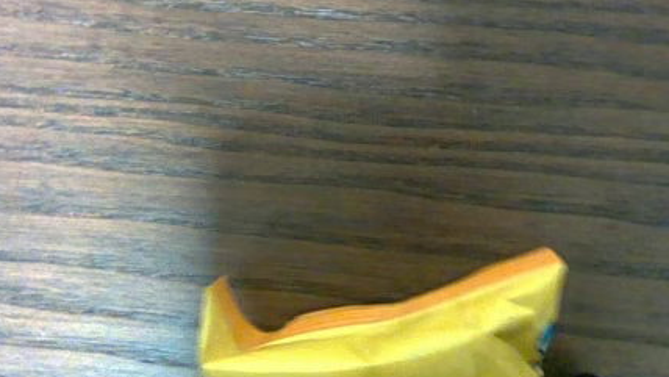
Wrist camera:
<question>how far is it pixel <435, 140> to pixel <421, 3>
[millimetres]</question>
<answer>24</answer>
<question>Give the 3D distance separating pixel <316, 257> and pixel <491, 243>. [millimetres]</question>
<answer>33</answer>
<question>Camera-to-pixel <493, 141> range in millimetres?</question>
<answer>90</answer>
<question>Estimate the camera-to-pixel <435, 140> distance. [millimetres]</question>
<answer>92</answer>
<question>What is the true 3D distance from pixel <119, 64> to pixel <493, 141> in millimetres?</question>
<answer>70</answer>
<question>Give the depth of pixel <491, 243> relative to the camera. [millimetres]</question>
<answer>91</answer>
